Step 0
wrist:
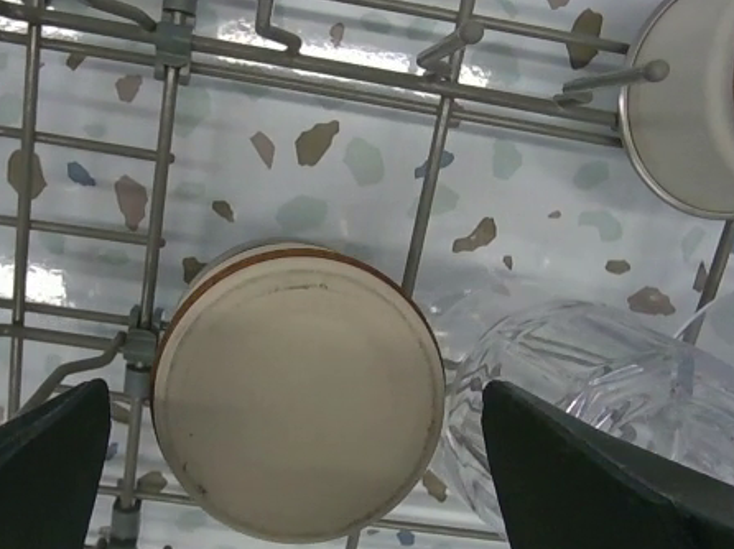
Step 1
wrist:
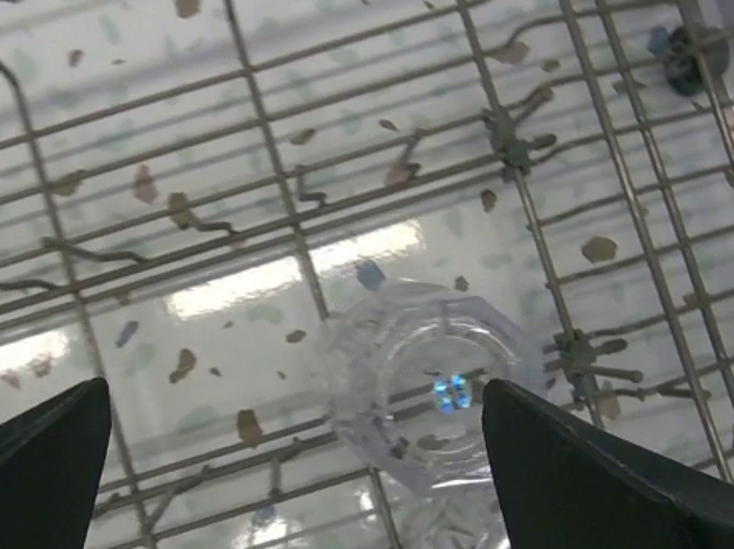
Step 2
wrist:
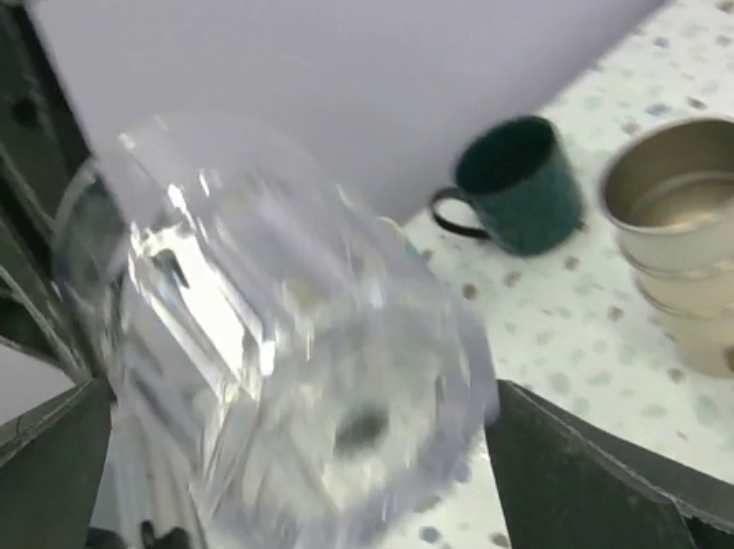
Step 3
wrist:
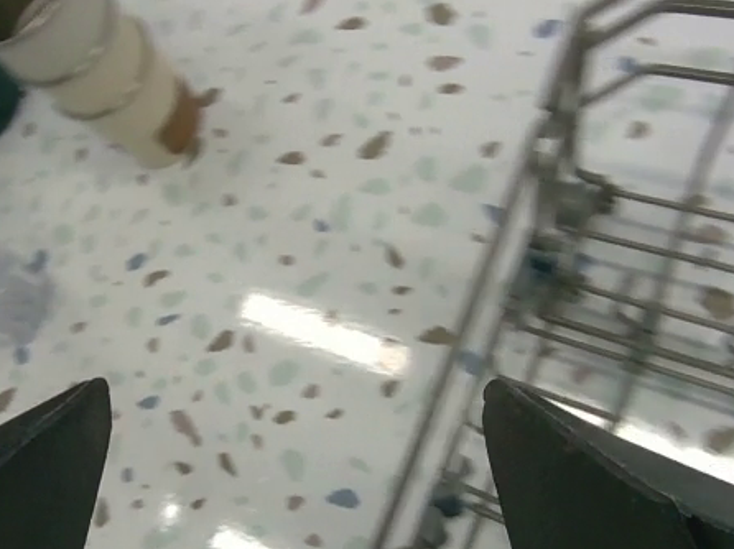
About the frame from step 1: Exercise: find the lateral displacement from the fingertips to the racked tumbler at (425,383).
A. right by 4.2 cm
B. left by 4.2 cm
A. right by 4.2 cm

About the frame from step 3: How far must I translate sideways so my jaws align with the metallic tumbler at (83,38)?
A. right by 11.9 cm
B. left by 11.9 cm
B. left by 11.9 cm

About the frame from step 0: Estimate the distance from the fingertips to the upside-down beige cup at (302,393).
1.1 cm

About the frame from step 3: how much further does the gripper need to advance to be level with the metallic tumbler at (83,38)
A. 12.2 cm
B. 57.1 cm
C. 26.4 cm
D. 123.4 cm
C. 26.4 cm

